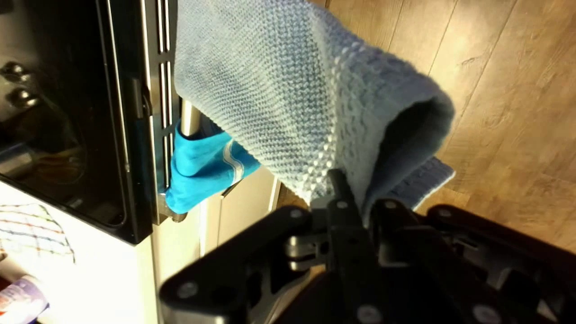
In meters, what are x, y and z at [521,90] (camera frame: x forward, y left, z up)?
(1.054, -0.731, 0.234)

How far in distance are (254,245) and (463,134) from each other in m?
1.27

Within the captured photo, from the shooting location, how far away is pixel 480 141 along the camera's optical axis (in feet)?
3.88

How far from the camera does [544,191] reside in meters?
1.18

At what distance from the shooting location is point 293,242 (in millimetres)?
114

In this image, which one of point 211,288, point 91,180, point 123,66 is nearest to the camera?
point 211,288

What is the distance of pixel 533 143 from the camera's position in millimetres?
1117

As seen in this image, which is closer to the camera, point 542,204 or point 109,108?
point 109,108

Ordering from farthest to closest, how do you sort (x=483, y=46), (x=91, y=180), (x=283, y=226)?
(x=483, y=46), (x=91, y=180), (x=283, y=226)

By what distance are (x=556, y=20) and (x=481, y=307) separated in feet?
3.93

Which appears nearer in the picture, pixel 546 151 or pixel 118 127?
pixel 118 127

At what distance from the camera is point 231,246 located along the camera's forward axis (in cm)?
10.3

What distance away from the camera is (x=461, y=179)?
1274 millimetres

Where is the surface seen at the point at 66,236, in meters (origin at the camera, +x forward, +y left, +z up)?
(0.698, 0.477, -0.154)

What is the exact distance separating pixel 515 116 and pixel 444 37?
35.5cm

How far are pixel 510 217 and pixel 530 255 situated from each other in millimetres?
1413

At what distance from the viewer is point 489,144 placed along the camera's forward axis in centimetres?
117.4

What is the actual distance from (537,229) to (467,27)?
2.648 ft

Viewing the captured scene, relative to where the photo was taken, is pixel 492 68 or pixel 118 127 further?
pixel 492 68

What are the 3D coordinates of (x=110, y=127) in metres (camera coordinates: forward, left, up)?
(0.482, 0.266, 0.053)

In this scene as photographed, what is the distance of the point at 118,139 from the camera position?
1.605ft

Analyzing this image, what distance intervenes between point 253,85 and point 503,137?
1.21 m

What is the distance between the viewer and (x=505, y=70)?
3.426 feet
